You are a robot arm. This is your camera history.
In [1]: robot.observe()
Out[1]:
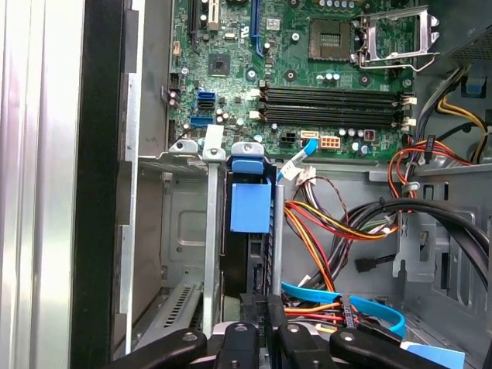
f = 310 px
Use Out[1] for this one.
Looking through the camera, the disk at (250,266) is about 6.6 in away.
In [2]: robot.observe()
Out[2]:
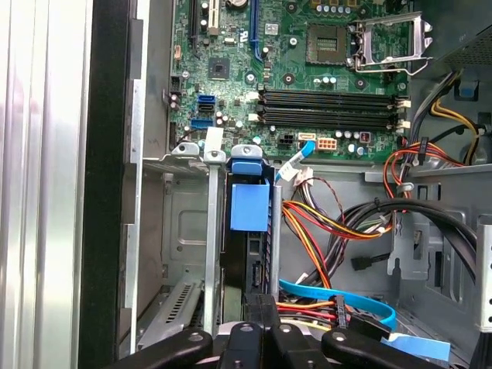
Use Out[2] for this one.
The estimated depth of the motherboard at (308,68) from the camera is 12.5 in.
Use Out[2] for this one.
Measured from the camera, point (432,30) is 11.5 in away.
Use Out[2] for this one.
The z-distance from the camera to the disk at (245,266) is 6.9 in.
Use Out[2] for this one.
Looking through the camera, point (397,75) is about 12.5 in away.
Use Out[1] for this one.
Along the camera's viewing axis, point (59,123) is 12.6 in out.
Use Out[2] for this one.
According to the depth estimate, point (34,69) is 12.9 in from the camera.
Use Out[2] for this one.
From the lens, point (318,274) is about 10.0 in away.
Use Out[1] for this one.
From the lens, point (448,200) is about 9.9 in away.
